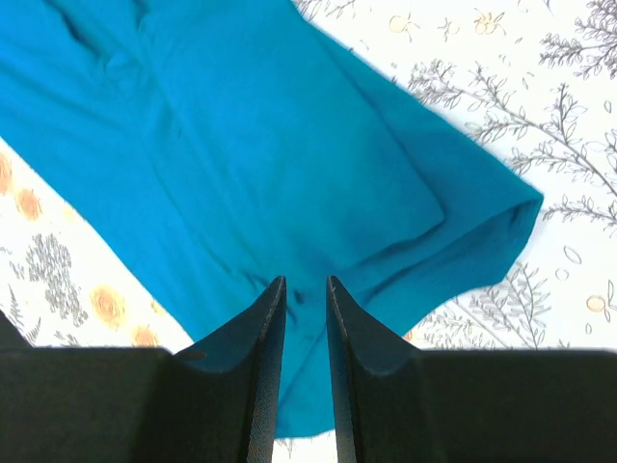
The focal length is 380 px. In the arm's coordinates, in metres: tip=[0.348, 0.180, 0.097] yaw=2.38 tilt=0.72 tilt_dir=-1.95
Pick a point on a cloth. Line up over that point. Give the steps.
Cloth: at (236, 154)
Spot straight below the gripper: (339, 251)
Error right in the image ≈ -0.065 m
Error up in the image ≈ 0.049 m
Image right, in the arm's axes = (cos(yaw), sin(yaw)) = (cos(2.38), sin(2.38)) = (-0.724, 0.690)
Image up, in the arm's axes = (-sin(yaw), cos(yaw)) = (-0.690, -0.724)
Move = error right × image right + error up × image up = -0.065 × (-0.724, 0.690) + 0.049 × (-0.690, -0.724) = (0.013, -0.080) m
Target = tip + move = (0.348, 0.180) + (0.013, -0.080) = (0.361, 0.100) m
Length of the move = √(0.013² + (-0.080)²) = 0.081 m
Lined up before the move (within 0.02 m)? 0.081 ≥ 0.02, so no
